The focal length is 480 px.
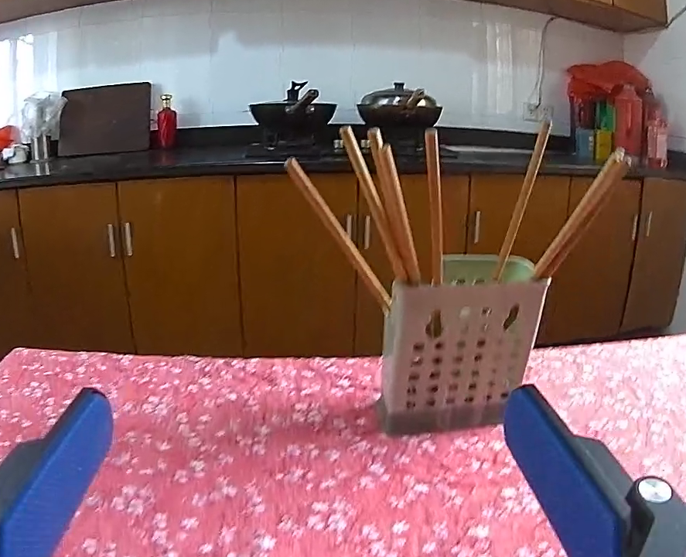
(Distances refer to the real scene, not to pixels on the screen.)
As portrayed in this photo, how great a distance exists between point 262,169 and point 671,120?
190.7 cm

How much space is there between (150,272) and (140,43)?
1.05 metres

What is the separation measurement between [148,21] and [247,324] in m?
1.36

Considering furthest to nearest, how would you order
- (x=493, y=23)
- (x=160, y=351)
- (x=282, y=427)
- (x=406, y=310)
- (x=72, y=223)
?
(x=493, y=23), (x=160, y=351), (x=72, y=223), (x=282, y=427), (x=406, y=310)

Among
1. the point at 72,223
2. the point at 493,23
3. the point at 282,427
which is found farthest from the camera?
the point at 493,23

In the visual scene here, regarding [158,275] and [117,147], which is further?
[117,147]

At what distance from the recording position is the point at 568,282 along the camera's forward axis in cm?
171.1

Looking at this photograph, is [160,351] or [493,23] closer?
[160,351]

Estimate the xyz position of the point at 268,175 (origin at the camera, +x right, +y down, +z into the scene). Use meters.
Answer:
(-0.227, -0.315, 1.427)

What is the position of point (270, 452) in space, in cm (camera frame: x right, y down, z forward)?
(-5.9, 14.7, 37.9)

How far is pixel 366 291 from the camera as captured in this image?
1.60 m

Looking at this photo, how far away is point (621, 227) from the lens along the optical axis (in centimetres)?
166.8

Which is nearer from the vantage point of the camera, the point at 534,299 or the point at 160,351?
the point at 534,299

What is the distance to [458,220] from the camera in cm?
156.6

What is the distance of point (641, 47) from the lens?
6.153 ft

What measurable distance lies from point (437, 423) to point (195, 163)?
1.25m

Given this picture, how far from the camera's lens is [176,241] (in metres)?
1.44

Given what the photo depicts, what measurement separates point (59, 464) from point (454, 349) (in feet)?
1.12

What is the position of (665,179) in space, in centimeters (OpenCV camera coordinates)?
(136.6, -39.6, 163.7)

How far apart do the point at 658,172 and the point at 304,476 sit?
6.391ft

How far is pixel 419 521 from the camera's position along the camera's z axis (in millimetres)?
307

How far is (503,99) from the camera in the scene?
202.5cm

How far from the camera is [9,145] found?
5.490 ft
